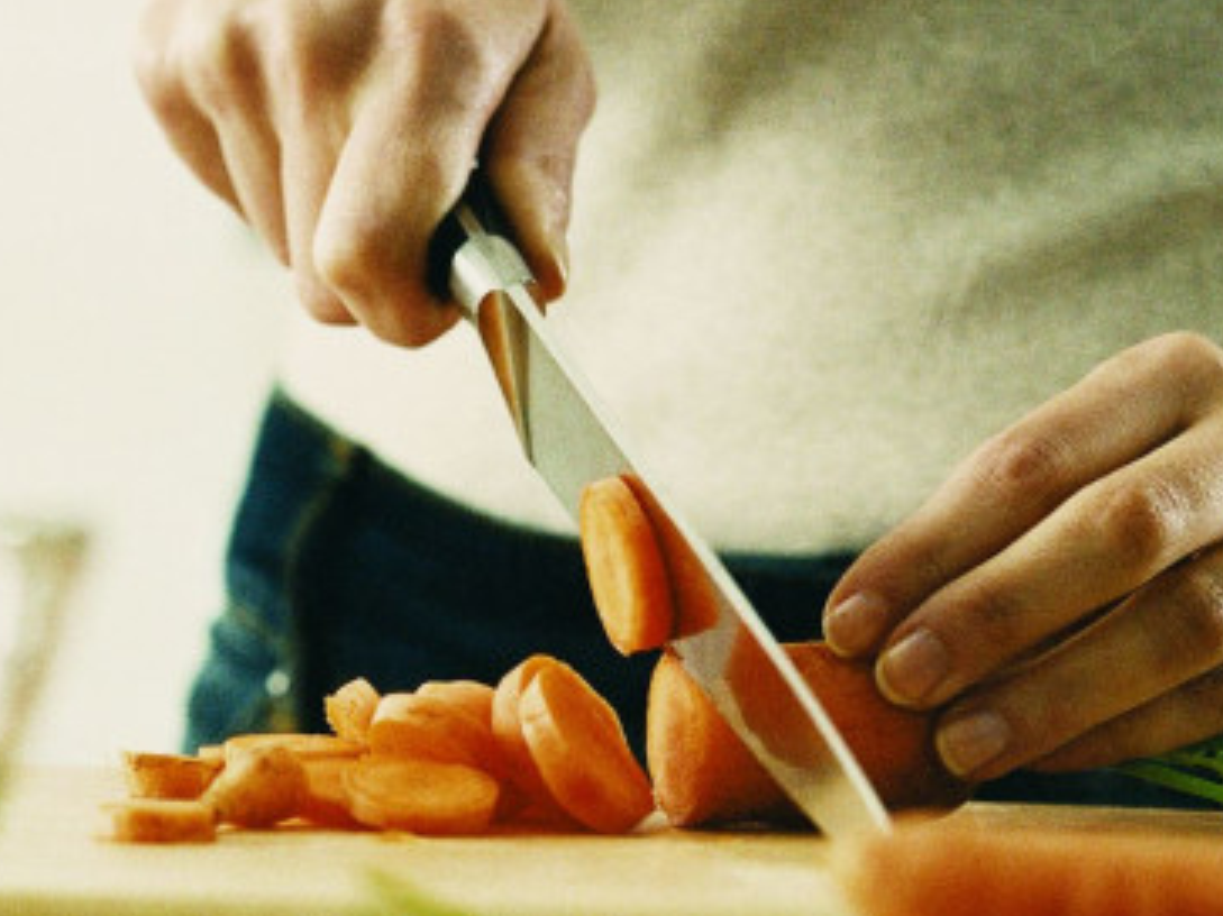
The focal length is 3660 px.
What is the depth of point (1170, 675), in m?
1.147
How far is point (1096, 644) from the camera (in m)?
1.137
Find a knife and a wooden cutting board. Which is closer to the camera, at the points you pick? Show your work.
Knife: pixel (688, 560), depth ≈ 108.0 cm
Wooden cutting board: pixel (577, 900), depth ≈ 83.1 cm
Compare the depths: 83.1 < 108.0
Answer: wooden cutting board
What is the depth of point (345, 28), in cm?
118.0
